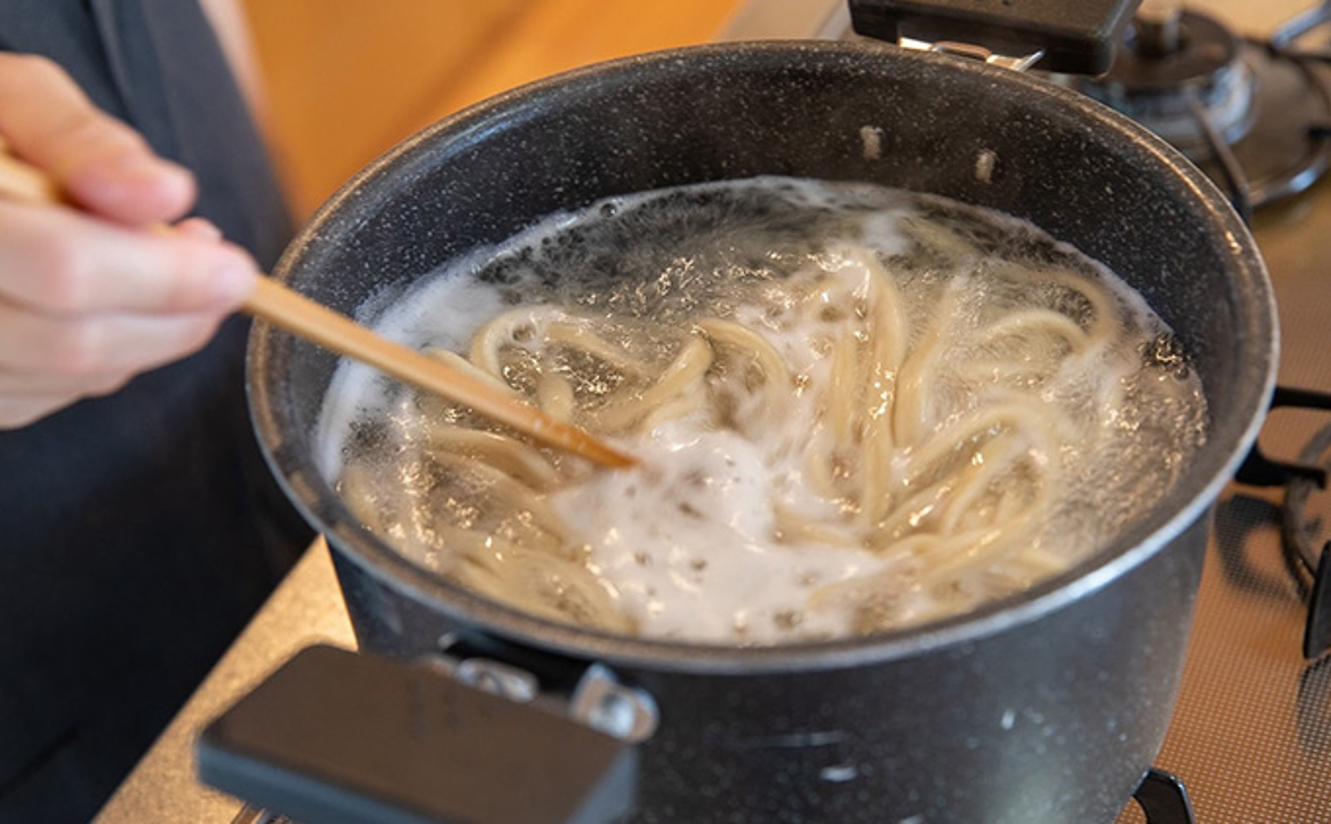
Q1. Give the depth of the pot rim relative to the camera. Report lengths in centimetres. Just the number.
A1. 46.7

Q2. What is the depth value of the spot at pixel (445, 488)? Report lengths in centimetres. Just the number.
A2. 61.5

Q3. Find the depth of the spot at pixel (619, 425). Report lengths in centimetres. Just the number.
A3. 63.6

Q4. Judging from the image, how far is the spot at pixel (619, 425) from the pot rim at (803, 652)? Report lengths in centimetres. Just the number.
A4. 18.1

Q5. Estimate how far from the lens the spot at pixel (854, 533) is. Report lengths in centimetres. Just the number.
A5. 58.8

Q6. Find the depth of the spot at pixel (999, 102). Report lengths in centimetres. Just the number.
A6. 63.0

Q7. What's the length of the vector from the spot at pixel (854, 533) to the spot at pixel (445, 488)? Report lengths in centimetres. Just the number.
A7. 12.0

